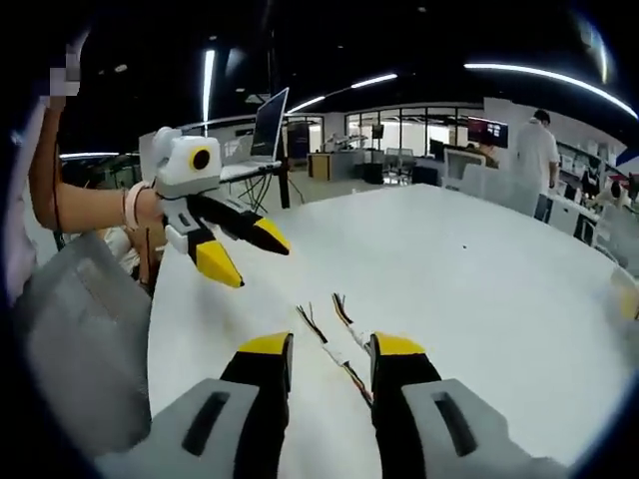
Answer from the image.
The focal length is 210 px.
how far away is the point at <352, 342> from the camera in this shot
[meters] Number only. 0.220
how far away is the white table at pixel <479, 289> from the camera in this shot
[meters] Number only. 0.272
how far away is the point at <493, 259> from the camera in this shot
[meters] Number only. 0.341
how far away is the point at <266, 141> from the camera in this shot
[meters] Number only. 0.653
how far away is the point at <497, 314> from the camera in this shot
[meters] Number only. 0.217
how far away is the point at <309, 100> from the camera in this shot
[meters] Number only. 4.992
